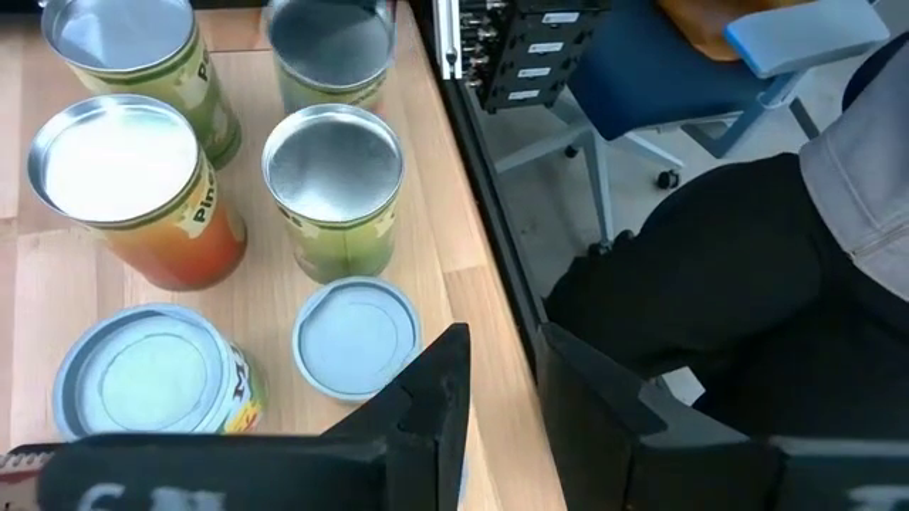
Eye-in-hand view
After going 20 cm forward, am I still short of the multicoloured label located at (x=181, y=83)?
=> no
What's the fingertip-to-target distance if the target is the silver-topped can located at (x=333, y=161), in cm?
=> 15.0 cm
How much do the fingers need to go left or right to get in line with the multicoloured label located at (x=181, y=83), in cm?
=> left by 15.8 cm
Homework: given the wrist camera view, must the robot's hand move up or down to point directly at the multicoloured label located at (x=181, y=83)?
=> up
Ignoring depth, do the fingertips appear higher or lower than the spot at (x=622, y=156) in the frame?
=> lower
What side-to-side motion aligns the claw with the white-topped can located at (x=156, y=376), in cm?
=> left by 13.9 cm
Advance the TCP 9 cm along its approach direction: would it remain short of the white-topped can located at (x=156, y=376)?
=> no
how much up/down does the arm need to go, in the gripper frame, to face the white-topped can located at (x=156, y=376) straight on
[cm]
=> down by 5.7 cm
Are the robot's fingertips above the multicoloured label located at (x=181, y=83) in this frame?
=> no
